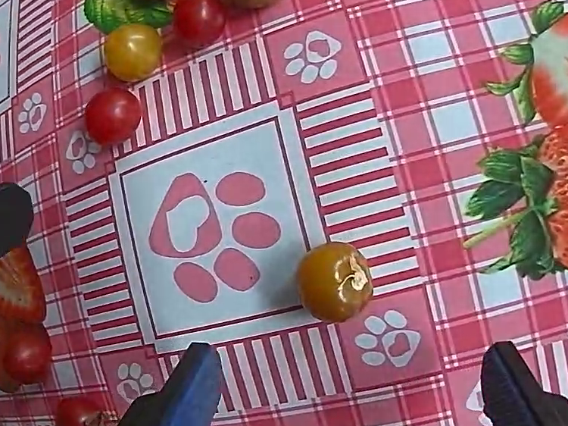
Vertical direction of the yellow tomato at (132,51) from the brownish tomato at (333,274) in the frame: up
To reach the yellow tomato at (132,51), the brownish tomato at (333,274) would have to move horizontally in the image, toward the left.
